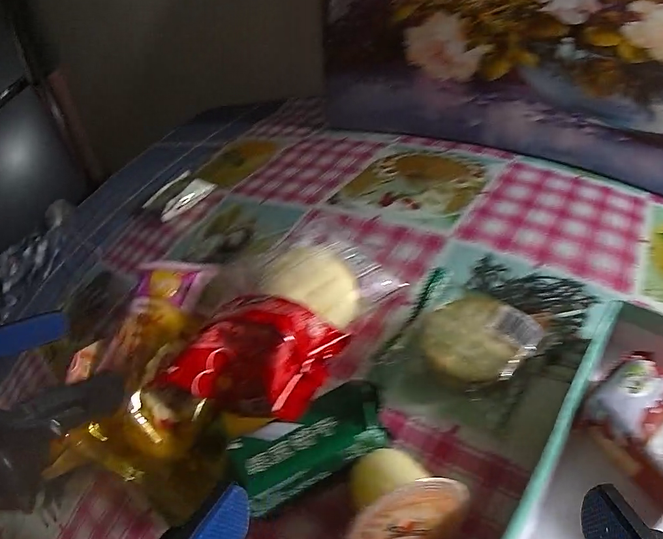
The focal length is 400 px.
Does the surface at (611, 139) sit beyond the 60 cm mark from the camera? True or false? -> False.
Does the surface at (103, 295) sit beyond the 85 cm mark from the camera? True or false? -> False.
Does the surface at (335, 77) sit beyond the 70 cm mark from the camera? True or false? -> False.
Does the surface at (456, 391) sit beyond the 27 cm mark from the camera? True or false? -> False.
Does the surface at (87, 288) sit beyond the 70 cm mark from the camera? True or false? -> False.
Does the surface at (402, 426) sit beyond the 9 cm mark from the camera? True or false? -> True.
